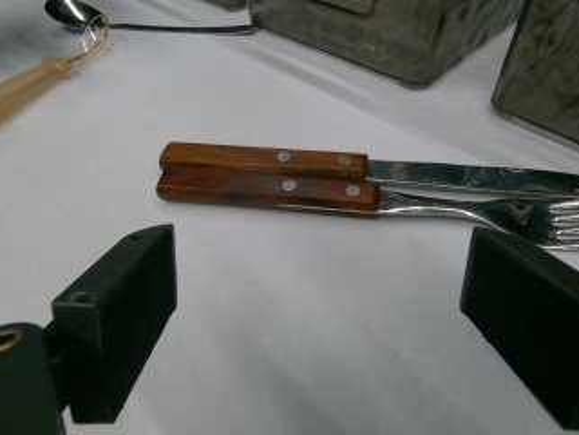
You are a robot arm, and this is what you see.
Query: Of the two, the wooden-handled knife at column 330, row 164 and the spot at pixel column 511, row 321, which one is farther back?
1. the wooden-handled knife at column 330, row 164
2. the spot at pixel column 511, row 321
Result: 1.
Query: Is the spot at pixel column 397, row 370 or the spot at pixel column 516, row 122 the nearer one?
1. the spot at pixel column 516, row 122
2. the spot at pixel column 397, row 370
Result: 2.
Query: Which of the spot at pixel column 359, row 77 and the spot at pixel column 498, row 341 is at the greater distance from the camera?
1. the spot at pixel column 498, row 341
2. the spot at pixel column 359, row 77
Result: 2.
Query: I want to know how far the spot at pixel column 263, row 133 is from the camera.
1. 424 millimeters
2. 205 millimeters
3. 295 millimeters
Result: 2.
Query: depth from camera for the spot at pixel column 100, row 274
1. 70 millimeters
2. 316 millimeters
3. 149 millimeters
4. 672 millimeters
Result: 1.
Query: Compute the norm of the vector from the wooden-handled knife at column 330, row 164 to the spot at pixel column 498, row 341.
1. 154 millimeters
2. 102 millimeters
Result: 2.
